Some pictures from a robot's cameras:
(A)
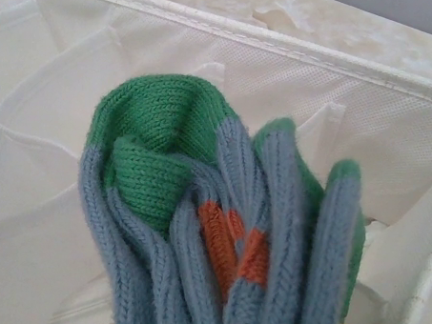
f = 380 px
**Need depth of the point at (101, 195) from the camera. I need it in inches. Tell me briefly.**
It's roughly 3.1 inches from the lens.

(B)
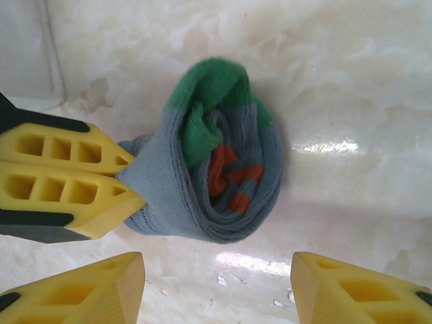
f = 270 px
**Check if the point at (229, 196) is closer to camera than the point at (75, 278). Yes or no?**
No.

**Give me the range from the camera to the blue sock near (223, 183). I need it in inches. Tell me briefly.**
Depth: 5.2 inches.

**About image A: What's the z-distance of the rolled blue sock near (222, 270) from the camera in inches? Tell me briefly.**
Looks like 2.8 inches.

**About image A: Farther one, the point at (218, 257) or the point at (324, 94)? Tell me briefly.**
The point at (324, 94) is farther.

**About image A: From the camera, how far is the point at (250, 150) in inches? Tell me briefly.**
3.1 inches or so.

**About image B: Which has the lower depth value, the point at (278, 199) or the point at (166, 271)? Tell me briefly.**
The point at (278, 199) is closer to the camera.

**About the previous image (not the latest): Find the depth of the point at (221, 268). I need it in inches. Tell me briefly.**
About 2.8 inches.

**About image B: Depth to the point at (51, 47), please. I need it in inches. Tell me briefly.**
About 9.7 inches from the camera.

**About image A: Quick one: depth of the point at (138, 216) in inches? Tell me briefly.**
Close to 3.0 inches.

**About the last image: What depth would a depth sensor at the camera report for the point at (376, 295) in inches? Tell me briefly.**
The point at (376, 295) sits about 2.7 inches away.

